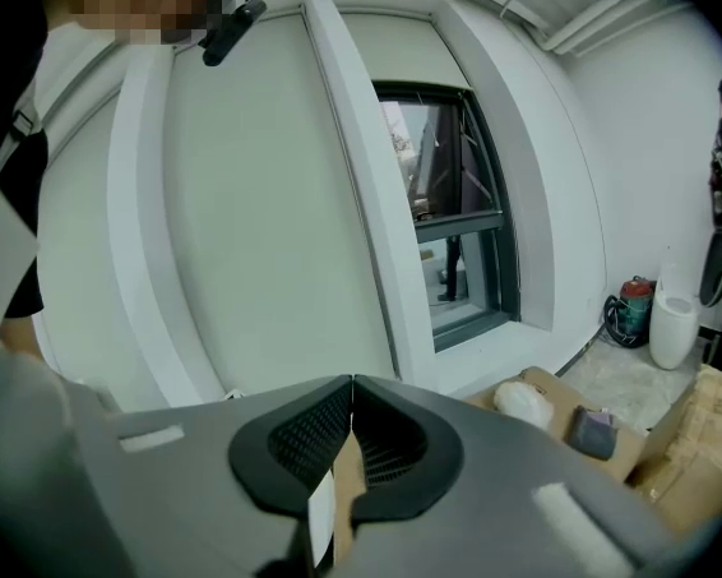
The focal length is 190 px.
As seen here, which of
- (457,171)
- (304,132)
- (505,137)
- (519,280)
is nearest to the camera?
(304,132)

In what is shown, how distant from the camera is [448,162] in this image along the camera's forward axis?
1094mm

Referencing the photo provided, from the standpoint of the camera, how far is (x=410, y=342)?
0.616 metres

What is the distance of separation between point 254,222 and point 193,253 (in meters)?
0.291

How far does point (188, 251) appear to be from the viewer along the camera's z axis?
1.989 feet

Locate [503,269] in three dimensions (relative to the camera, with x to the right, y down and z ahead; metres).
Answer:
(0.879, -0.117, 1.041)

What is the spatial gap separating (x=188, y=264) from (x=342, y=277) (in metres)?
0.636

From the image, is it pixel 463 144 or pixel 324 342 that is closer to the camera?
pixel 324 342

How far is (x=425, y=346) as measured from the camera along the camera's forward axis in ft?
2.066

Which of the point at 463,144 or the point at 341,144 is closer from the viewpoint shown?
the point at 341,144

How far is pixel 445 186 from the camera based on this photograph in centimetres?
120.2

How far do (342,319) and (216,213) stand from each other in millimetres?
649

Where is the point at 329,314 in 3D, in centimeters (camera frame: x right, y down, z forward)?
(-12.1, 9.9, 73.9)

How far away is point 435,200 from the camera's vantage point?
4.007ft

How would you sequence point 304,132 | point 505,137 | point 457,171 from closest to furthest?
point 304,132
point 505,137
point 457,171

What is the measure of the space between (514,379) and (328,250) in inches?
31.90

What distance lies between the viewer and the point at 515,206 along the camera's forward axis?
83.7cm

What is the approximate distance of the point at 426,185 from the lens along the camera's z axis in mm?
1185

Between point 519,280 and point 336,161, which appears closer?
point 336,161

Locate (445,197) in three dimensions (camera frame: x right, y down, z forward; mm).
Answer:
(600, -645, 1225)

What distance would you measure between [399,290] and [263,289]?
0.498 meters

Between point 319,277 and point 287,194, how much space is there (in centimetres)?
33.4

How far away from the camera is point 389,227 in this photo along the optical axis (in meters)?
0.544
